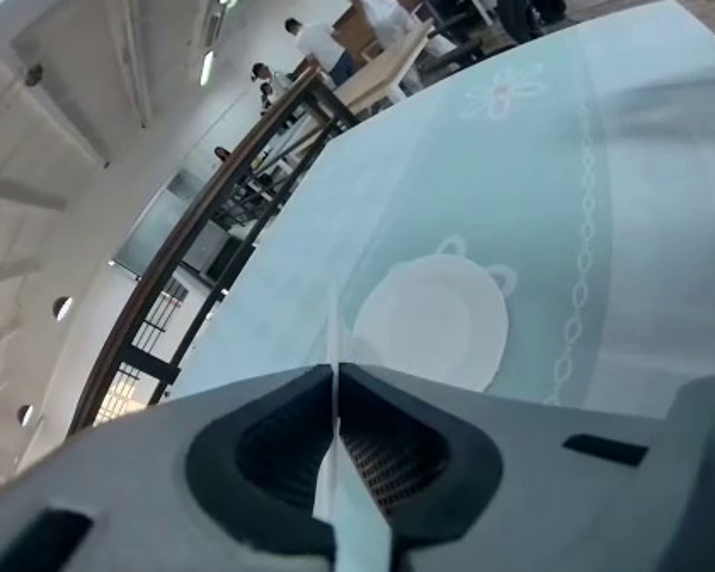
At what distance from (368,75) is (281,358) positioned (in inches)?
61.61

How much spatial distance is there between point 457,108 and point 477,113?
0.07 m

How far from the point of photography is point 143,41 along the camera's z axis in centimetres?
196.4

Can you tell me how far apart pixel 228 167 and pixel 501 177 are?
0.83 metres

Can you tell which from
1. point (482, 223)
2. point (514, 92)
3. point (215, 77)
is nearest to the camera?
point (482, 223)

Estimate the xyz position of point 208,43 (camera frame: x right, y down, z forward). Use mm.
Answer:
(-2577, -4177, 2825)

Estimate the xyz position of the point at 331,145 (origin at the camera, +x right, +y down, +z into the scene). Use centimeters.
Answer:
(-8.6, -48.4, 80.1)

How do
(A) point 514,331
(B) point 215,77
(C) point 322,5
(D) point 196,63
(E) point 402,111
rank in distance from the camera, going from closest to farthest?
(A) point 514,331, (E) point 402,111, (C) point 322,5, (D) point 196,63, (B) point 215,77

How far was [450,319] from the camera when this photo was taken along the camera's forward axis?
22.3 centimetres

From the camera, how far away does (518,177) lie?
241mm

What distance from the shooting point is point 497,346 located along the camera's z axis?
0.606ft

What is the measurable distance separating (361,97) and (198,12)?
458.2cm

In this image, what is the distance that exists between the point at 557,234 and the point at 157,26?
16.748 ft

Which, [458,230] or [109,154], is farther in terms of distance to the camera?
[109,154]

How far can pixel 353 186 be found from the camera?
507 mm

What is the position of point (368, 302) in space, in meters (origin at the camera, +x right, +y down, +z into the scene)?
(0.013, 0.019, 0.297)

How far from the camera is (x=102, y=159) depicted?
3.19 meters

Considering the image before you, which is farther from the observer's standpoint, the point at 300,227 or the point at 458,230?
the point at 300,227

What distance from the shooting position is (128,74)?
2205 millimetres

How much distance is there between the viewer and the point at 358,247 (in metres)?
0.38

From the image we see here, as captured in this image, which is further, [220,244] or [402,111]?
[220,244]

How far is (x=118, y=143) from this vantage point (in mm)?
3393

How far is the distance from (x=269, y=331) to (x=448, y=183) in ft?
1.21
